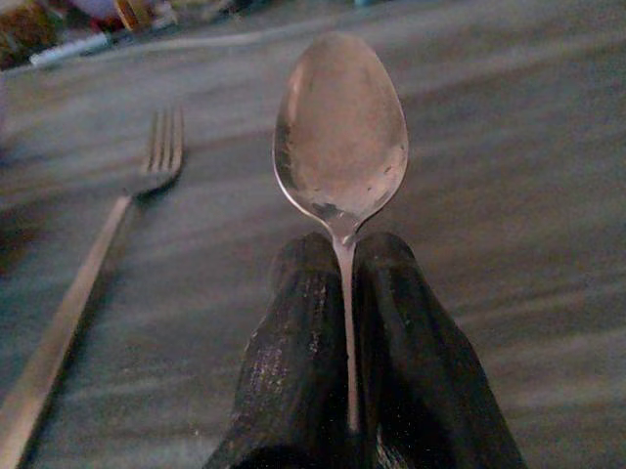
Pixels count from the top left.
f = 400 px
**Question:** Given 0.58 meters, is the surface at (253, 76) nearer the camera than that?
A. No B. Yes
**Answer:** B

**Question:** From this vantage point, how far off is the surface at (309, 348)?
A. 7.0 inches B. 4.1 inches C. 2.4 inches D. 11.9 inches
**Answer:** C

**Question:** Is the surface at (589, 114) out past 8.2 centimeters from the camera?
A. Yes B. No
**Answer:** A

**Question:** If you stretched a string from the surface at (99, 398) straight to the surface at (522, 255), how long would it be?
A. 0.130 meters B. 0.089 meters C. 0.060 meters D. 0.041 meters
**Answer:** A

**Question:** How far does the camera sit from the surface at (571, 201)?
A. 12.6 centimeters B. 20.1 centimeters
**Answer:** A

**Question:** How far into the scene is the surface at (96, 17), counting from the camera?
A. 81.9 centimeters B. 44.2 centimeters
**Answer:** B

